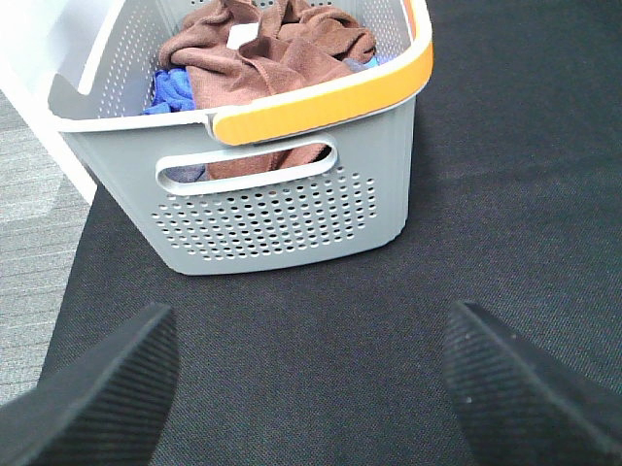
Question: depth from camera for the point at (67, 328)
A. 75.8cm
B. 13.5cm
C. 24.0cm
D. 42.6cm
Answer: D

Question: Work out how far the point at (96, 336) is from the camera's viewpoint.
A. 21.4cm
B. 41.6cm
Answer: B

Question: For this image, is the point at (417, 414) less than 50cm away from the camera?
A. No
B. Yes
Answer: B

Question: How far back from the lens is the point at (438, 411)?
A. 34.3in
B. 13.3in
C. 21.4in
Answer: B

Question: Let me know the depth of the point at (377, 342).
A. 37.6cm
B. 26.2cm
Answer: A

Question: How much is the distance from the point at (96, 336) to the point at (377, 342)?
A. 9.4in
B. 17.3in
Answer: A

